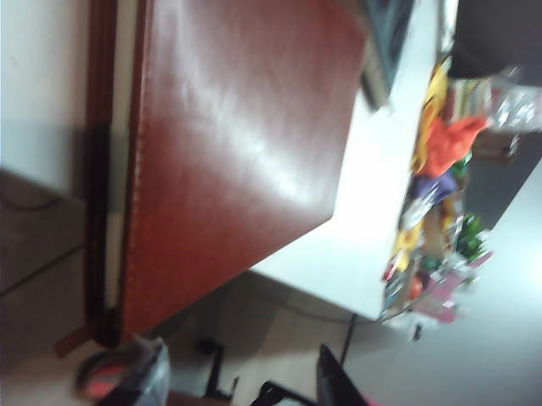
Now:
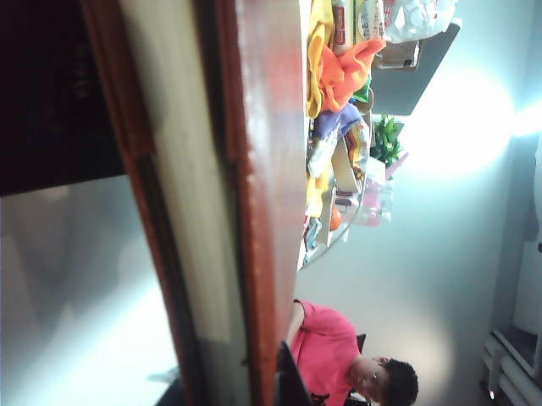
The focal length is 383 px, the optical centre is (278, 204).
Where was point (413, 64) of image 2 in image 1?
[509, 153]
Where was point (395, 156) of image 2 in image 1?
[476, 255]
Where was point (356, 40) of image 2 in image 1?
[462, 117]
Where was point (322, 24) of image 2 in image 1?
[436, 97]
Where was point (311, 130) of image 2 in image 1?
[410, 185]
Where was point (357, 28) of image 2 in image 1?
[465, 108]
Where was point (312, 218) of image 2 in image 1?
[396, 270]
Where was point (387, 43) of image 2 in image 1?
[487, 130]
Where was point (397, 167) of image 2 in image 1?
[479, 265]
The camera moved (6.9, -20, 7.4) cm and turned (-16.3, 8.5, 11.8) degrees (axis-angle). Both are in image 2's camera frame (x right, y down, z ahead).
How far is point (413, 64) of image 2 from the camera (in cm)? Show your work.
Same point in image 1: (509, 153)
Lens distortion: small
Without the rotation = (509, 153) rotated by (16.3, -8.5, -11.8) degrees = (429, 0)
Shift in y = 0 − 64 = -64 px
Pixels from centre = 0 − 204 = -204 px
Depth = (focal length × move down − pixels from centre × move ahead) ÷ shift = (383 × (-20) − (-204) × 7.4) ÷ (-64) = (-7660 − (-1509.6)) ÷ (-64) = -6150.4 ÷ (-64) = 96.1 cm
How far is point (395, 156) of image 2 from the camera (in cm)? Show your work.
Same point in image 1: (476, 255)
Lens distortion: small
Without the rotation = (476, 255) rotated by (16.3, -8.5, -11.8) degrees = (406, 112)
Shift in y = 112 − 156 = -44 px
Pixels from centre = 112 − 204 = -92 px
Depth = (focal length × move down − pixels from centre × move ahead) ÷ shift = (383 × (-20) − (-92) × 7.4) ÷ (-44) = (-7660 − (-680.8)) ÷ (-44) = -6979.2 ÷ (-44) = 158.6 cm
